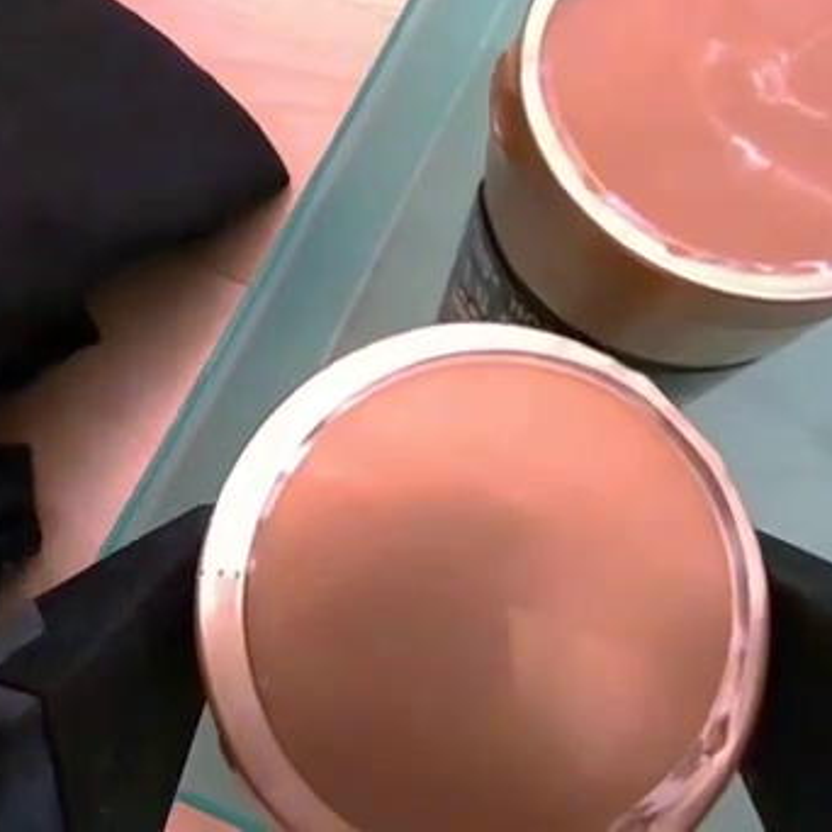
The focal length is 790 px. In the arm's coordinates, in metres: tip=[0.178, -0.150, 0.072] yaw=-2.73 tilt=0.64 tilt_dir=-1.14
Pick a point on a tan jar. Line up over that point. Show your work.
Tan jar: pixel (482, 602)
Going straight down, the gripper lands at: (449, 531)
Error right in the picture ≈ 0.000 m
Error up in the picture ≈ -0.010 m
Picture right, in the arm's axes = (cos(yaw), sin(yaw)) = (cos(-2.73), sin(-2.73)) = (-0.916, -0.400)
Picture up, in the arm's axes = (-sin(yaw), cos(yaw)) = (0.400, -0.916)
Move = error right × picture right + error up × picture up = 0.000 × (-0.916, -0.400) + (-0.010) × (0.400, -0.916) = (-0.004, 0.009) m
Target = tip + move = (0.178, -0.150) + (-0.004, 0.009) = (0.174, -0.141) m
Distance to move = √((-0.004)² + 0.009²) = 0.010 m
Lined up to begin with (within 0.02 m)? 0.010 < 0.02, so yes
